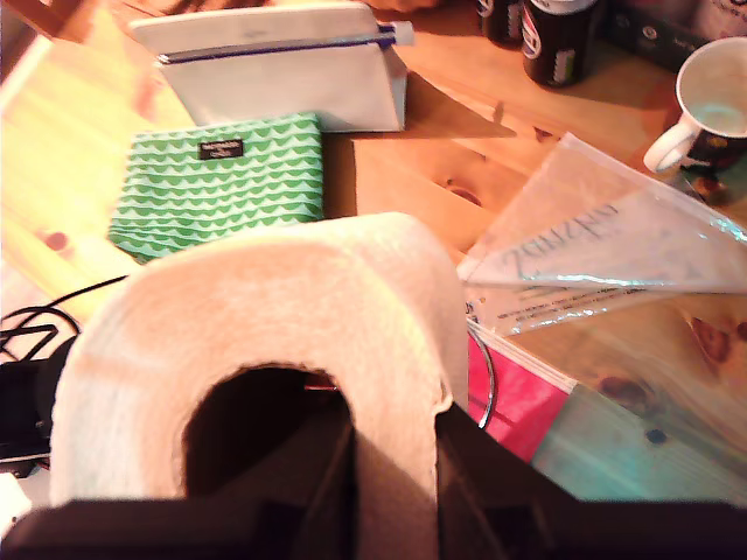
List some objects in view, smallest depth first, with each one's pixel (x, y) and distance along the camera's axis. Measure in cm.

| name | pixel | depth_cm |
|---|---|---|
| white mug | [711, 84] | 42.9 |
| black can | [559, 35] | 43.4 |
| pink folder | [525, 407] | 44.4 |
| black box | [668, 44] | 45.9 |
| white zipper pouch | [335, 62] | 46.5 |
| clear plastic bag | [588, 233] | 46.6 |
| green patterned pouch | [182, 189] | 55.3 |

